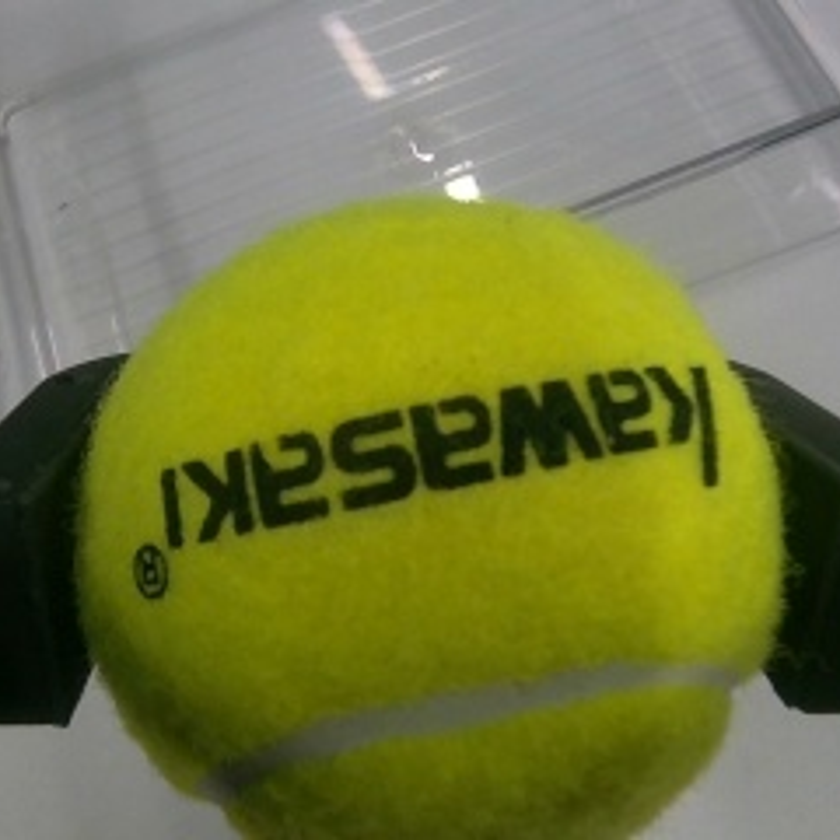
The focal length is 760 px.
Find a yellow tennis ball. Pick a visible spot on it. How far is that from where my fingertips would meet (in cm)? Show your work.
Where the fingertips would meet: pixel (405, 464), depth: about 11.2 cm
Yellow tennis ball: pixel (432, 551), depth: about 5.9 cm
Forward = object depth - fingertip depth = 5.9 - 11.2 = -5.3 cm
Right of the fingertips: about -0.2 cm
Down from the fingertips: about 0.4 cm
Distance = sqrt(forward^2 + right^2 + down^2) = sqrt((-5.3)^2 + (-0.2)^2 + 0.4^2) = 5.3 cm
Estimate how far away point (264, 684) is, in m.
0.061
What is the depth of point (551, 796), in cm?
6.0
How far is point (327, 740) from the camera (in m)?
0.061
